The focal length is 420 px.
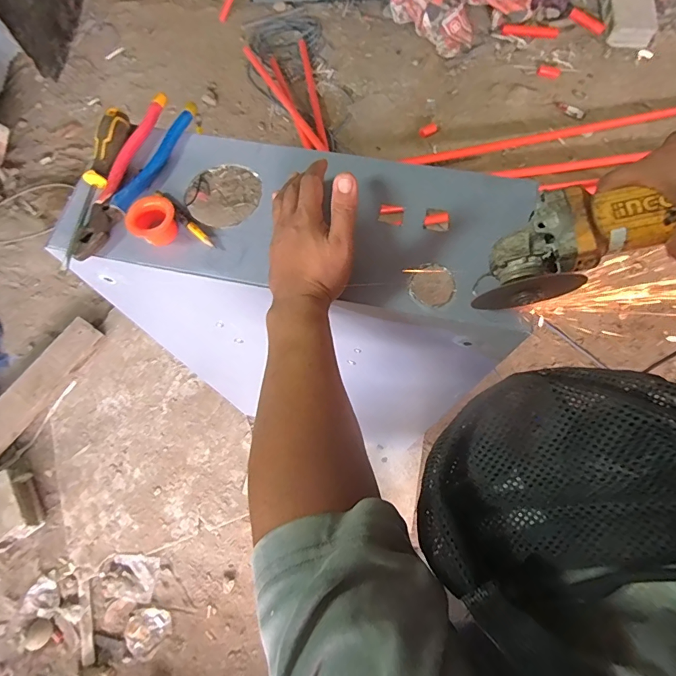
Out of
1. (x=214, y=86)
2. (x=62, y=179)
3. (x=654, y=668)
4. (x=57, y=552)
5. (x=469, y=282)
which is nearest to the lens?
(x=654, y=668)

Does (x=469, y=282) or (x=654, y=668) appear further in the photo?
(x=469, y=282)

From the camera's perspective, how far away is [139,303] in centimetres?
61.3

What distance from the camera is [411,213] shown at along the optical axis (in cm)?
49.2

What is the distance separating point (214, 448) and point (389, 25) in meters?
2.280

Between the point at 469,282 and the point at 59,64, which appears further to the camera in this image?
the point at 59,64

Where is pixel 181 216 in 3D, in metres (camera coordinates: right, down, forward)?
(-0.185, -0.143, 0.489)

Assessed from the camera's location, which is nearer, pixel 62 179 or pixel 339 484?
pixel 339 484

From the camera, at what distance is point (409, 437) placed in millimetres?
1377

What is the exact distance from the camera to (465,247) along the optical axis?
47.6 cm

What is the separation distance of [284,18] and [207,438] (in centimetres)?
222.9

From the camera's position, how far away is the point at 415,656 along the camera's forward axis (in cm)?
18.8

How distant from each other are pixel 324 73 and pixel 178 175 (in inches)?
76.42

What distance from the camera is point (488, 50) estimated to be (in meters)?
2.104

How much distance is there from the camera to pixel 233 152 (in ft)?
1.724

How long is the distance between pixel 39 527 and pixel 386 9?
273.3cm

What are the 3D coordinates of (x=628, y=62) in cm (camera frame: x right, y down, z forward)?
(141.3, -134.0, 202.0)

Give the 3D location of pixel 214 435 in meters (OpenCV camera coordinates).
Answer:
(-0.419, 0.330, 1.404)

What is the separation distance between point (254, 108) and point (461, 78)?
102.2cm

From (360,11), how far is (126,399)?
2290 millimetres

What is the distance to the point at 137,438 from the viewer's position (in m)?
1.391

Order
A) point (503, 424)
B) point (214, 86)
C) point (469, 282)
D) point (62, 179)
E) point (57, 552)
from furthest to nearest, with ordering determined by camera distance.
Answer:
point (214, 86) → point (62, 179) → point (57, 552) → point (469, 282) → point (503, 424)

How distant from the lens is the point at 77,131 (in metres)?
2.042
